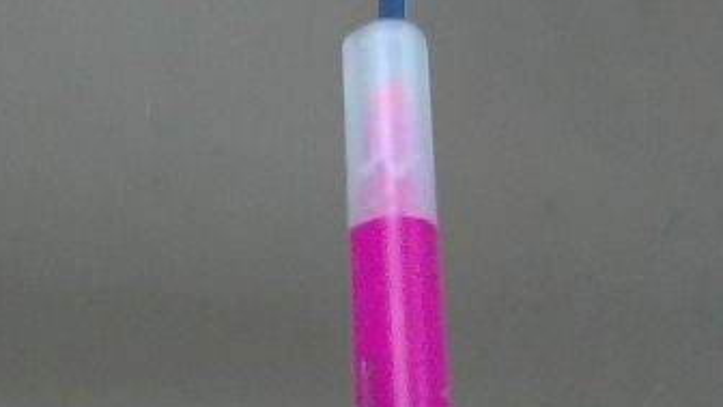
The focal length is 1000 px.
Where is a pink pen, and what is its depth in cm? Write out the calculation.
Location: (392, 233)
Edge pixels: (357, 377), (447, 370)
Size in the image = √((447 - 357)² + (377 - 370)²) = 90 px
Real size ≈ 1.5 cm
Depth = focal length × real size / size in the image = 1000 × 1.5 / 90 = 16.7 cm
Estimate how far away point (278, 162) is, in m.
0.401
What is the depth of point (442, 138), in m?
0.398
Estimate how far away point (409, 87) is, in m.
0.180
